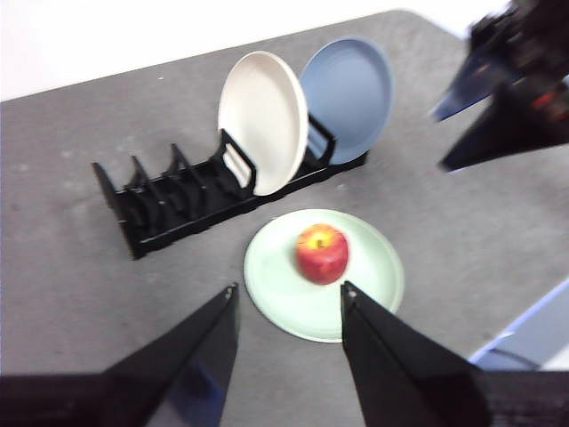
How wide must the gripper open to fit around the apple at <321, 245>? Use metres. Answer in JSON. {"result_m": 0.065}
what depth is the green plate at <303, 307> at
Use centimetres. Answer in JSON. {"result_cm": 50.4}
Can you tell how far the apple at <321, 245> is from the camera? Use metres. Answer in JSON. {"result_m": 0.494}
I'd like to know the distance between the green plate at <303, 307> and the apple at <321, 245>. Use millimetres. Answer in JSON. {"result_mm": 82}
